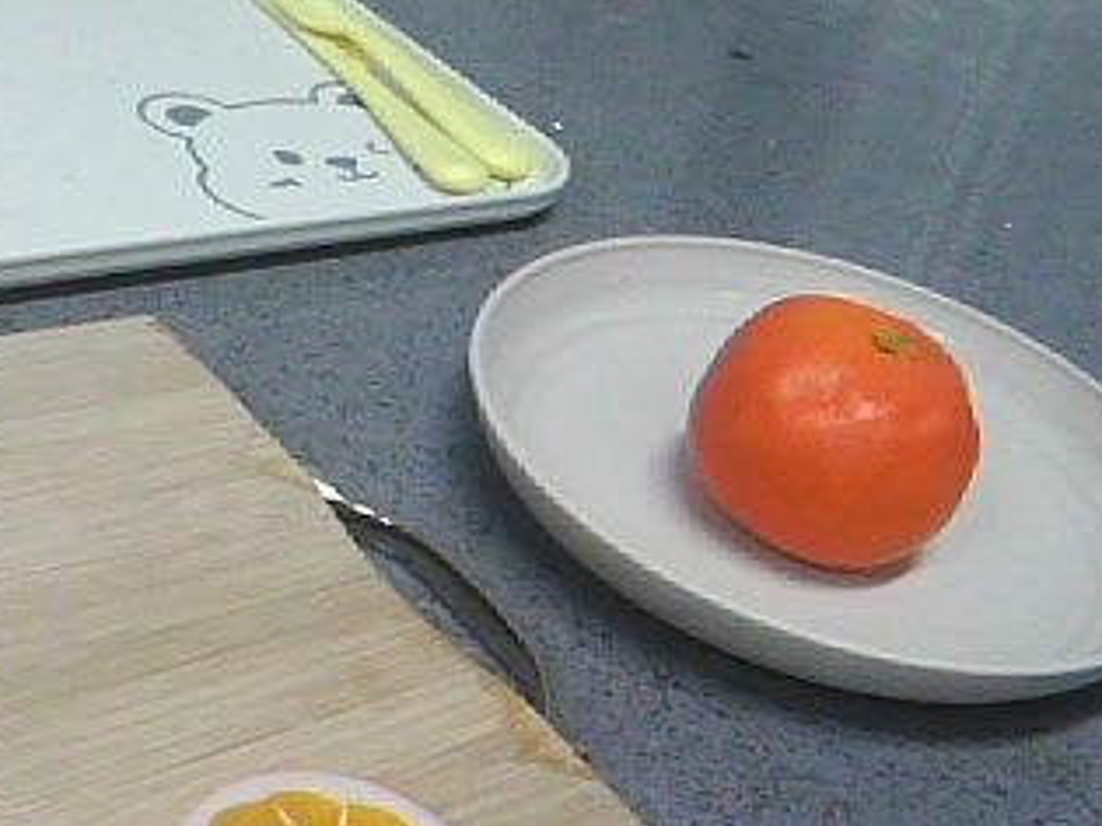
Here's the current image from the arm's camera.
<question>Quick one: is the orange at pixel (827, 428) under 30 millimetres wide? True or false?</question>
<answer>False</answer>
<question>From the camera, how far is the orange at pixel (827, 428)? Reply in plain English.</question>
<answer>In this image, the depth of the orange at pixel (827, 428) is roughly 406 millimetres.</answer>
